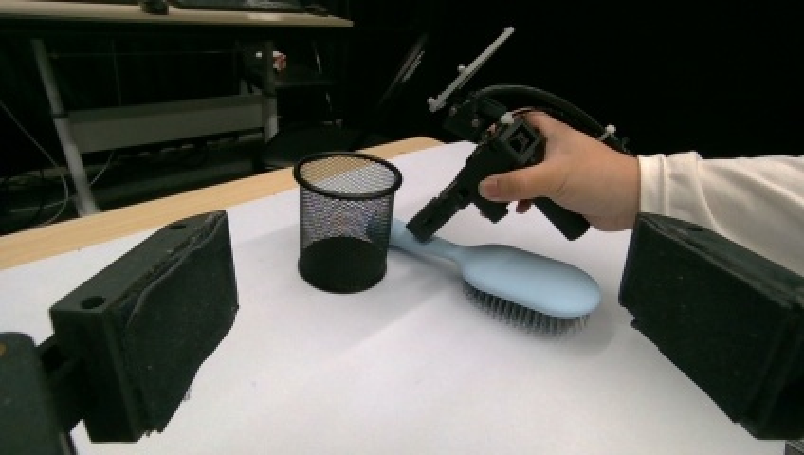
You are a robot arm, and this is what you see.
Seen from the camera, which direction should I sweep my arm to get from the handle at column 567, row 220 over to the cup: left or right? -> left
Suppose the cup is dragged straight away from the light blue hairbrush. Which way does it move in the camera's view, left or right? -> left
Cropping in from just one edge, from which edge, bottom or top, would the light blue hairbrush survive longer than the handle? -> top
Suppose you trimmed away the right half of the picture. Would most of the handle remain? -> no
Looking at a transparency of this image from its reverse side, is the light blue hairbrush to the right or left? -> left
